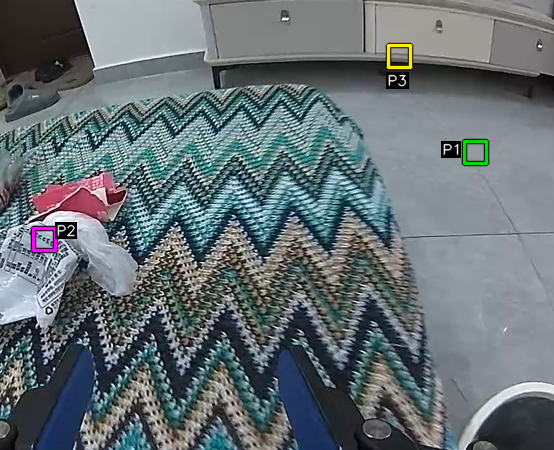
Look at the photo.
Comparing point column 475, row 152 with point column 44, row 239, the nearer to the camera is point column 44, row 239.
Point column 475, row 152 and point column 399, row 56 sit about 531 millimetres from each other.
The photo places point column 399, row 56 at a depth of 1471 millimetres.
